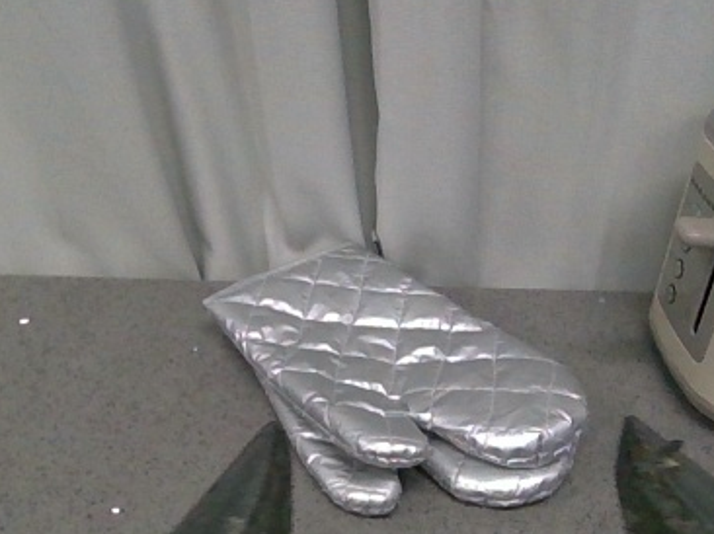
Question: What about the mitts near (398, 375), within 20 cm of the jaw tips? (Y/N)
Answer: N

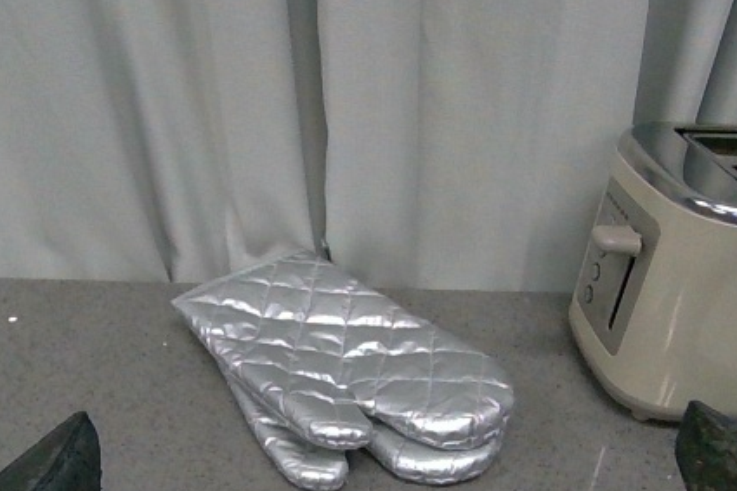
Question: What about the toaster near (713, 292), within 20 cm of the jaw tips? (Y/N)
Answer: N

